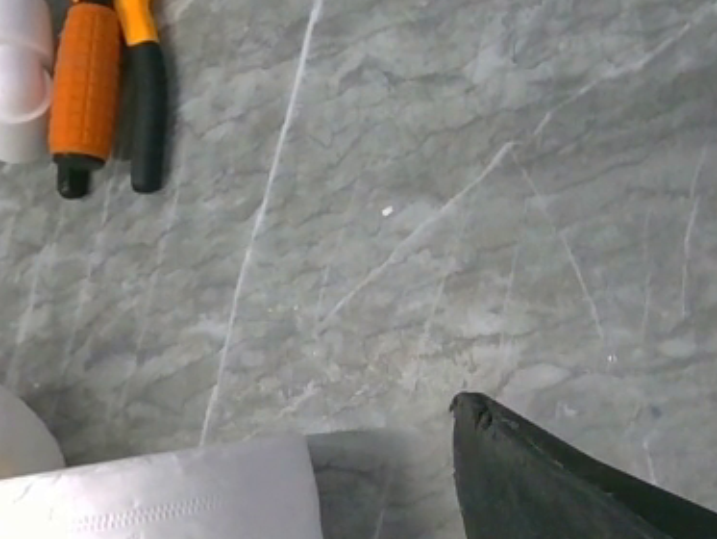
Of point (x=22, y=95) and point (x=644, y=320), the one nearer the lens is point (x=644, y=320).
In camera coordinates, point (x=147, y=420) has a depth of 12.9 in.
The distance from the camera to point (x=223, y=314) is 12.5 in.
The actual distance between point (x=29, y=76) and point (x=22, y=95) is close to 0.3 in.
Seen from the camera, point (x=135, y=102) lies at a depth of 12.9 in.
The camera is separated from point (x=29, y=76) by 12.8 in.
